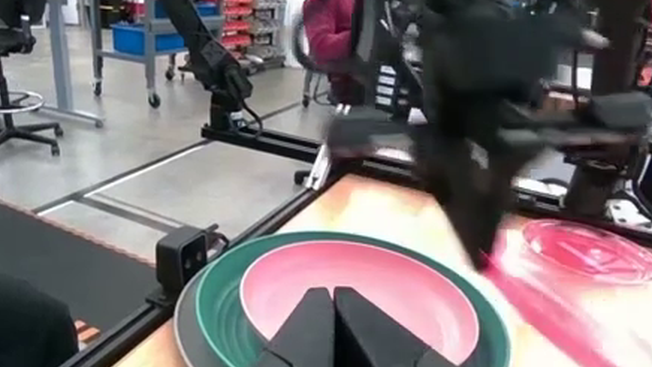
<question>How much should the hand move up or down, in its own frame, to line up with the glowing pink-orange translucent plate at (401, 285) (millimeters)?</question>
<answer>Down by 146 millimeters</answer>
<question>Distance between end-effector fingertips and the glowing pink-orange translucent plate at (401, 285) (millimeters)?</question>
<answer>Approximately 363 millimeters</answer>
